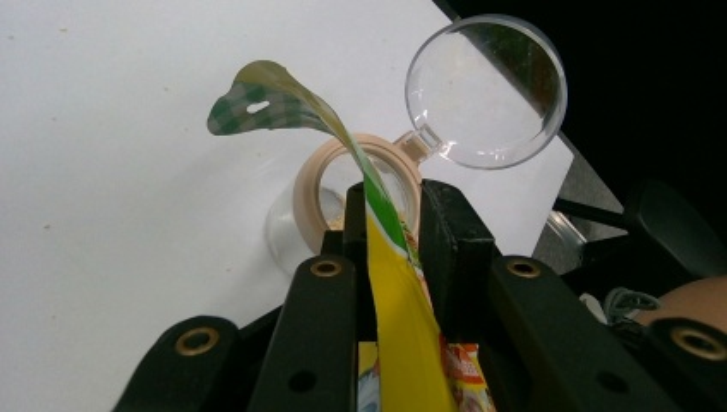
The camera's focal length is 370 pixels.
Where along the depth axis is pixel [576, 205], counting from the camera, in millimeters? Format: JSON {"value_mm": 1336}
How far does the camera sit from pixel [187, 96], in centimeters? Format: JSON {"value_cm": 26.8}
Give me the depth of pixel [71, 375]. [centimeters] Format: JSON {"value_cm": 20.0}
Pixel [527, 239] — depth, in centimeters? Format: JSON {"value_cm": 38.0}
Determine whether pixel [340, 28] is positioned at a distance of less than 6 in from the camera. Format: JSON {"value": false}
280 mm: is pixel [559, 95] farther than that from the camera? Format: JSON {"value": false}
